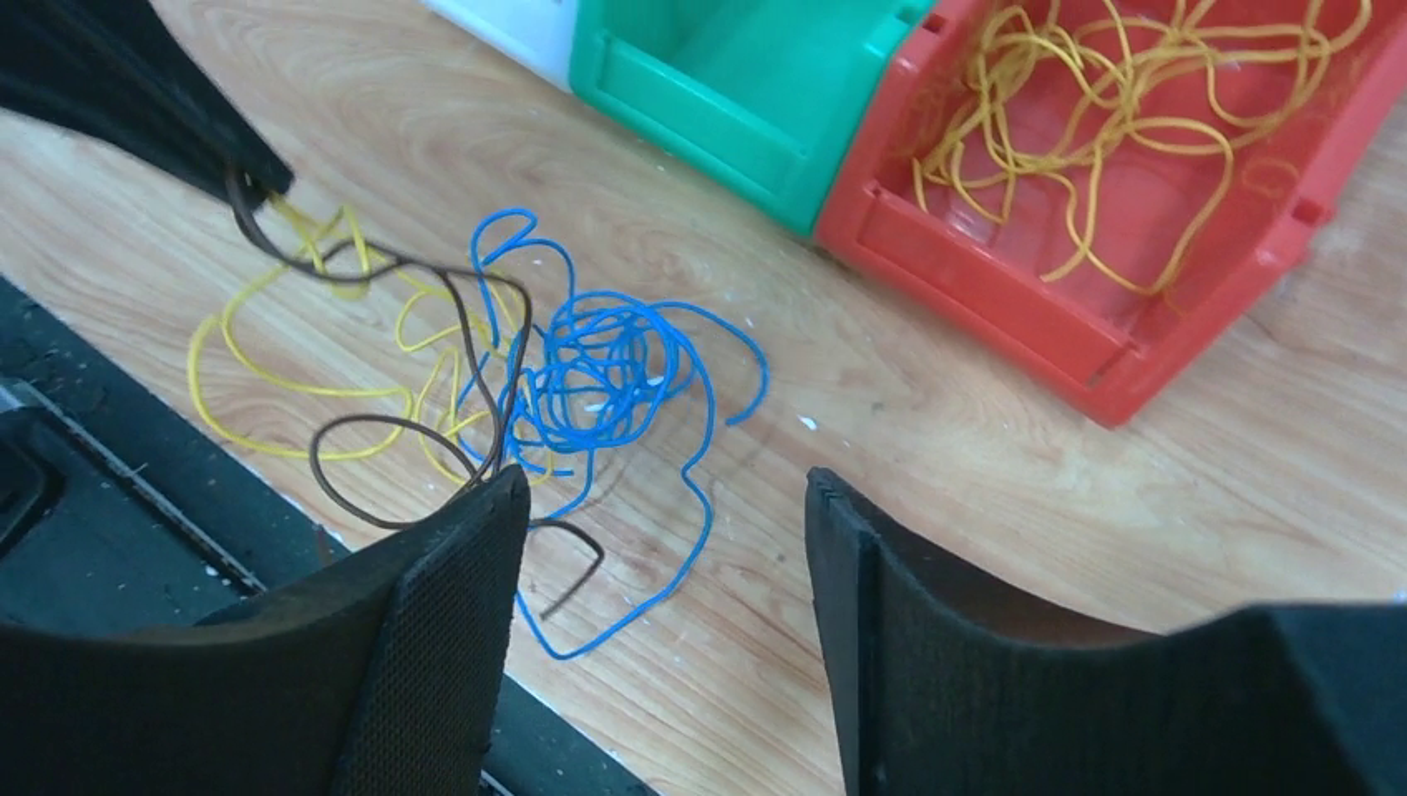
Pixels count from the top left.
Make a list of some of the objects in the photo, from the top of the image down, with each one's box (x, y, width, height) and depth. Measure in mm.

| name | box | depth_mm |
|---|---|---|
| red plastic bin | [816, 0, 591, 426] | 217 |
| green plastic bin | [569, 0, 363, 237] | 307 |
| yellow string | [913, 0, 459, 295] | 284 |
| blue string | [468, 209, 302, 451] | 284 |

